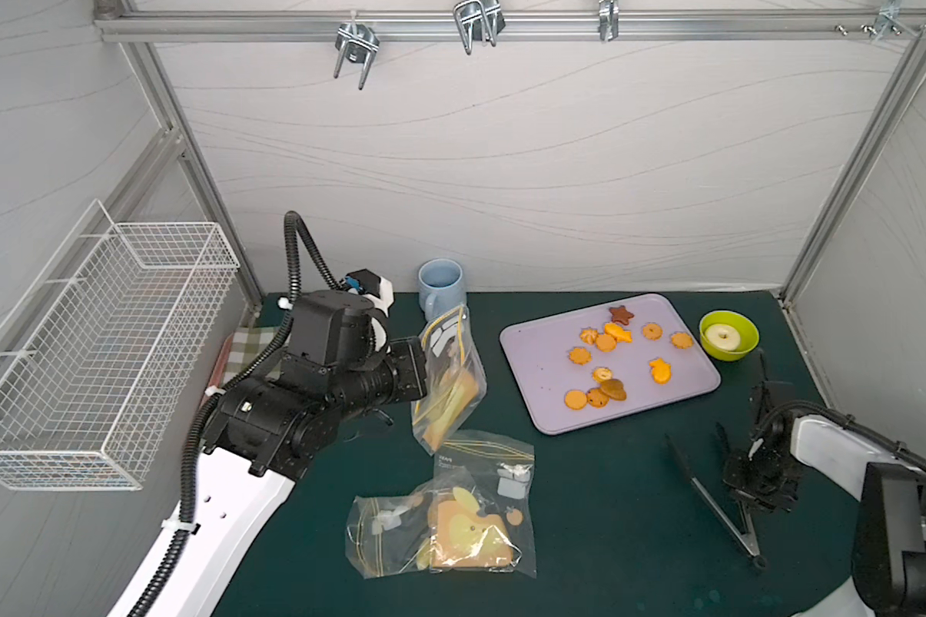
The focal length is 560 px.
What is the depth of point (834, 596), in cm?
58.8
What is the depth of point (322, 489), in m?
0.925
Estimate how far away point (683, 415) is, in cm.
103.0
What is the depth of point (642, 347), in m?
1.159
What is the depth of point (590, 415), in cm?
103.6
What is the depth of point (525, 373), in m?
1.097
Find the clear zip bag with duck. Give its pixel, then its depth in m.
(448, 524), 0.861 m
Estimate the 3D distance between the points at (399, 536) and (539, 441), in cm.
30.3
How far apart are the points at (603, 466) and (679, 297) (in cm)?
46.3
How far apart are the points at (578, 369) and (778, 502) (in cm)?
42.3
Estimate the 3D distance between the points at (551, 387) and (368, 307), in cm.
61.8
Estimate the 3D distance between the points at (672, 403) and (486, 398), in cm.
36.8
